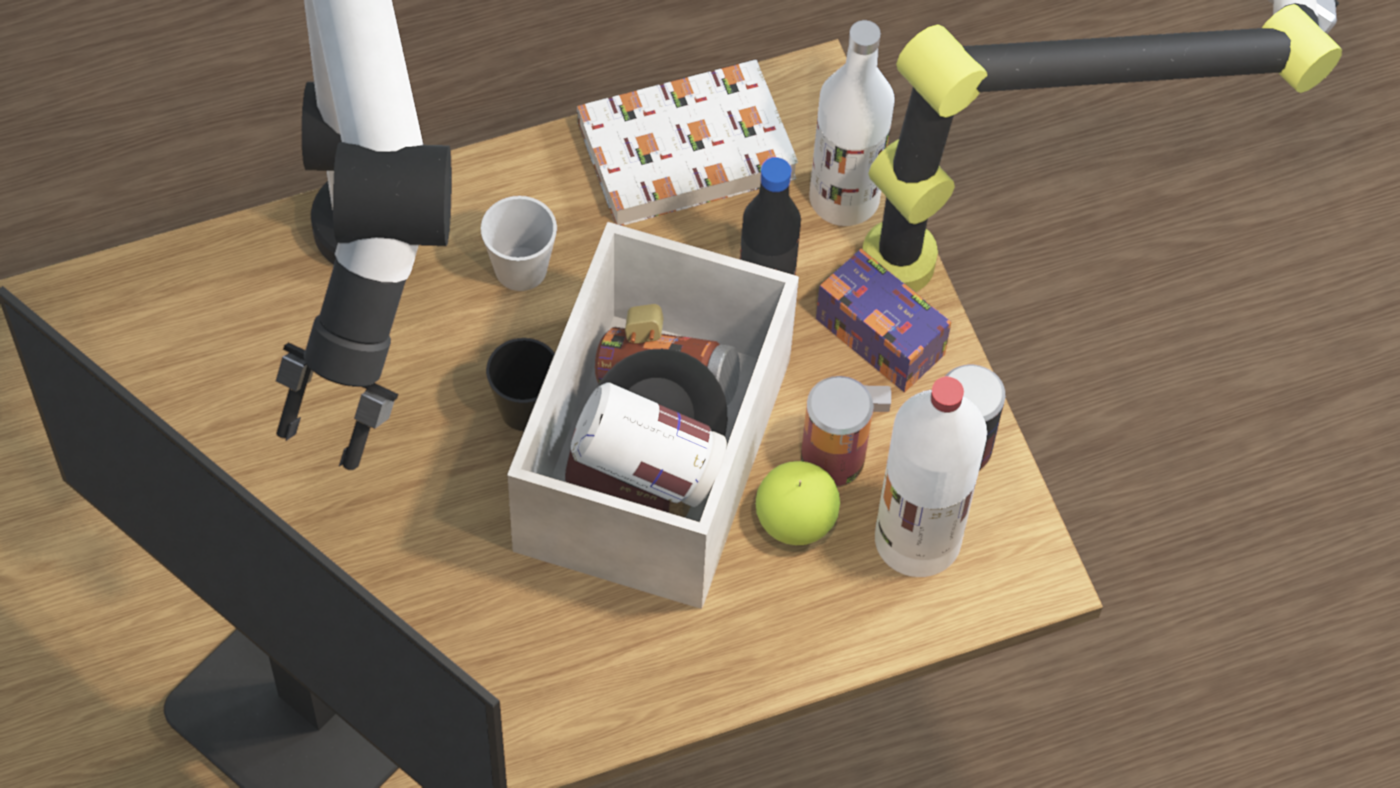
camera to the jar located at 648,445 distance pls
A: 0.59 m B: 1.30 m C: 2.87 m D: 0.27 m
C
How far apart, point to point, are the spot at 307,381 and the charger located at 644,323?
A: 0.14 m B: 0.20 m C: 0.39 m D: 0.28 m
C
Of the spot at 1089,265 and the charger located at 644,323, which sits deeper in the scene?
A: the charger located at 644,323 B: the spot at 1089,265
B
Roughly how much farther back than the bottle located at 851,132 is the spot at 1247,687?
A: 0.77 m B: 1.68 m
A
Looking at this photo, is the spot at 1111,282 farther from the camera than the spot at 601,255?
A: Yes B: No
A
The spot at 762,475 is how far from the camera?
A: 3.08 m B: 1.74 m C: 0.98 m D: 5.45 m
A
Camera distance of the spot at 1334,670?
A: 3.85 m B: 5.84 m
A
